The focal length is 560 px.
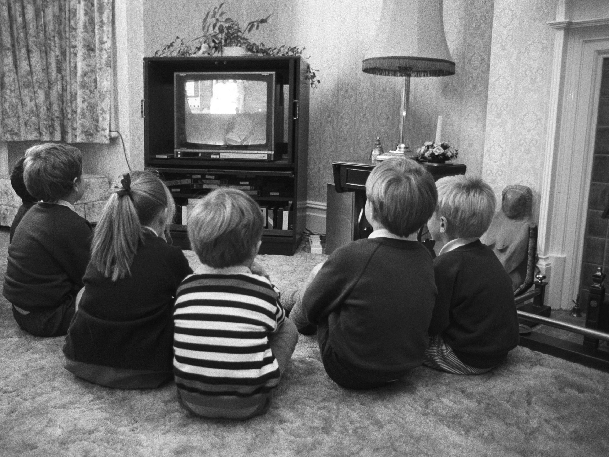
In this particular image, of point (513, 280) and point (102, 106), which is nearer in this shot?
point (513, 280)

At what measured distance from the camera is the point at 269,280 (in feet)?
4.87

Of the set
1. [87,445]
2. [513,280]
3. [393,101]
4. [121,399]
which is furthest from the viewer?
[393,101]

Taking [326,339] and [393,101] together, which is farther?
[393,101]

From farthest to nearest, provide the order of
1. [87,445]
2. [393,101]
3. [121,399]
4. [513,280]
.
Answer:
[393,101] → [513,280] → [121,399] → [87,445]

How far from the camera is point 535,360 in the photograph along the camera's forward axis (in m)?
1.89

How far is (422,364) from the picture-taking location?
1.85 meters

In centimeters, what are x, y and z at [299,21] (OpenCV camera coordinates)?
(-4, -151, 407)

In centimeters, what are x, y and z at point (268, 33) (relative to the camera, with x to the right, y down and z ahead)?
(-27, -147, 419)

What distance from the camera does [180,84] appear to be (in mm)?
3556

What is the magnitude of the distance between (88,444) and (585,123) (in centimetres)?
232

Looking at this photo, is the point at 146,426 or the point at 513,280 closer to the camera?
the point at 146,426

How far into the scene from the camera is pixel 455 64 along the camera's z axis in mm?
3166

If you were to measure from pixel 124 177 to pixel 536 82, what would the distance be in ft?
6.33

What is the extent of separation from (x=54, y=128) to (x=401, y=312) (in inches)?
146

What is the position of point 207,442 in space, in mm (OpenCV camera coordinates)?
(-238, 523, 1358)

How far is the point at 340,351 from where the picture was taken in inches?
61.3

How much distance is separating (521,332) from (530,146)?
943 millimetres

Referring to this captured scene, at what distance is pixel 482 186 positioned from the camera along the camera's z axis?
66.1 inches

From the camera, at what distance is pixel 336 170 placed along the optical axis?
3287 millimetres

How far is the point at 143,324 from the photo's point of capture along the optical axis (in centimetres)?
155

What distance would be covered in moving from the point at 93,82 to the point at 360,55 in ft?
6.80

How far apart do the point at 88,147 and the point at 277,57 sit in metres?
2.08
